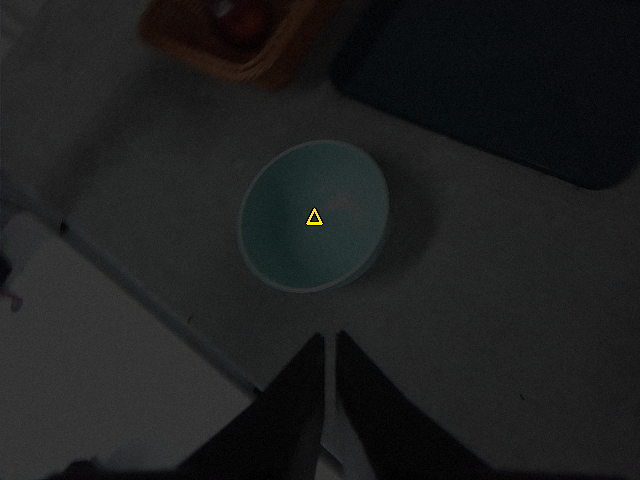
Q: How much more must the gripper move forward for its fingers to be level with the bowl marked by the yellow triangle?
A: 26.1 centimetres
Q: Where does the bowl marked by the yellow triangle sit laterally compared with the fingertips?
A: 1.2 centimetres to the left
